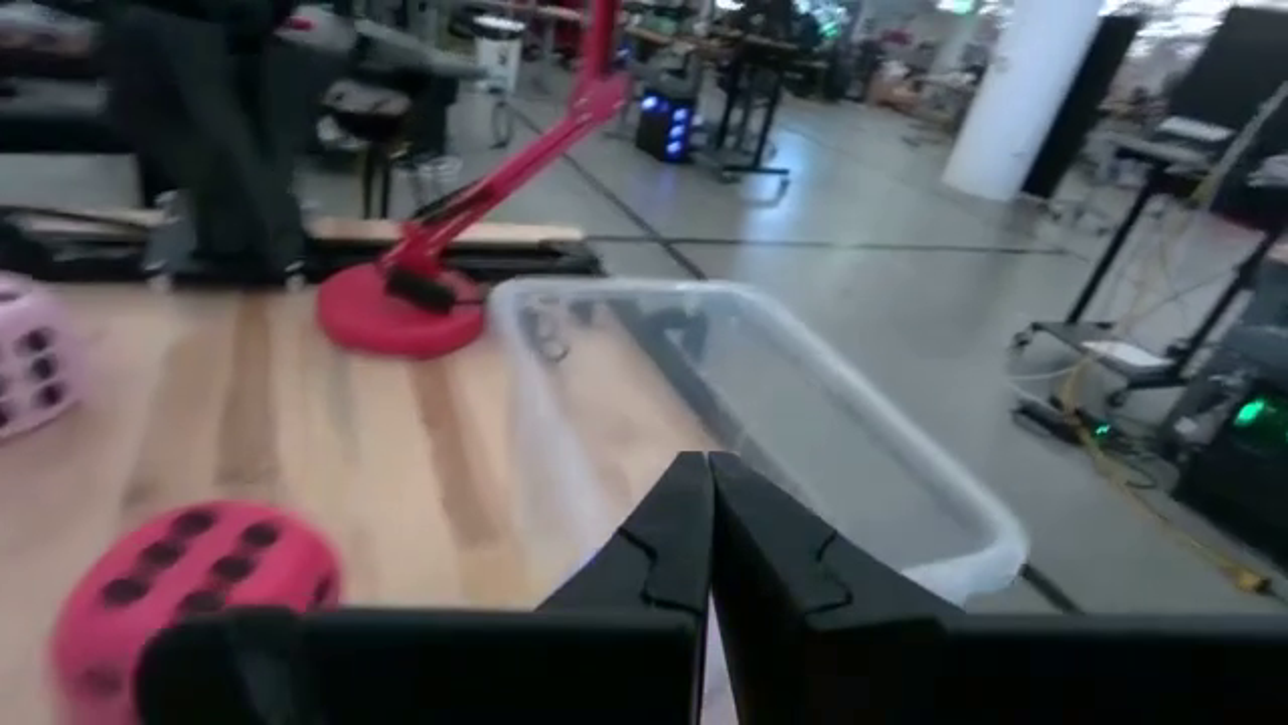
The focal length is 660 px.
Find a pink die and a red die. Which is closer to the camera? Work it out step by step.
Pink die: pixel (43, 383), depth ≈ 40.7 cm
Red die: pixel (222, 554), depth ≈ 27.2 cm
Compare the depths: 27.2 < 40.7
Answer: red die
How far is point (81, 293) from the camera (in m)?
0.55
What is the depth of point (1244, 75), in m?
2.42
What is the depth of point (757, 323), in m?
0.40
